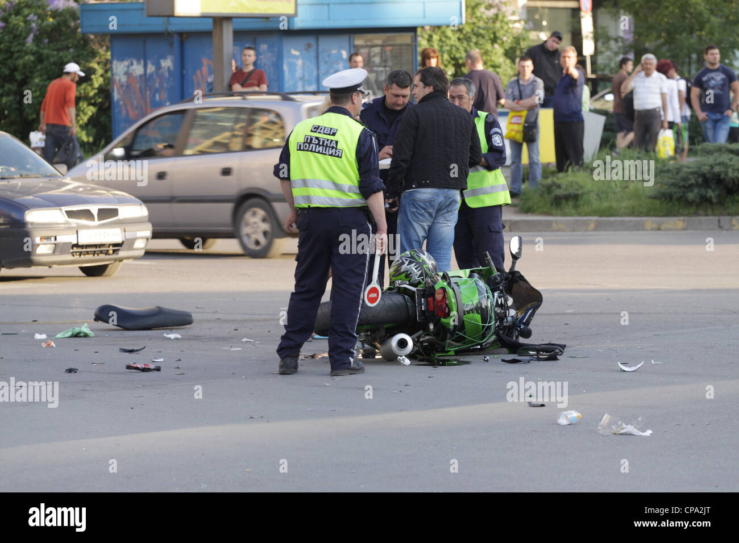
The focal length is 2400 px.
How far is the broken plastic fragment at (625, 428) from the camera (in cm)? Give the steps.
Endpoints: (598, 423), (652, 433)
True span: about 26.3 cm
Apparent span = sqrt((652 - 598)^2 + (433 - 423)^2) = 55 px
Distance = focal length * true span / apparent span = 2400 * 26.3 / 55 = 1147.6 cm
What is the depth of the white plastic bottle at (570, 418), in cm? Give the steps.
Endpoints: (556, 420), (581, 415)
True span: about 12.5 cm
Apparent span = sqrt((581 - 556)^2 + (420 - 415)^2) = 25 px
Distance = focal length * true span / apparent span = 2400 * 12.5 / 25 = 1200.0 cm
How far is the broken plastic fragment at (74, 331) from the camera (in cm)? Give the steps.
Endpoints: (55, 336), (94, 335)
True span: about 28.7 cm
Apparent span = sqrt((94 - 55)^2 + (336 - 335)^2) = 39 px
Distance = focal length * true span / apparent span = 2400 * 28.7 / 39 = 1766.2 cm
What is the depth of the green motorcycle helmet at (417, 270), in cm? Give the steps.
Endpoints: (389, 271), (438, 272)
True span: about 32.2 cm
Apparent span = sqrt((438 - 389)^2 + (272 - 271)^2) = 49 px
Distance = focal length * true span / apparent span = 2400 * 32.2 / 49 = 1577.1 cm
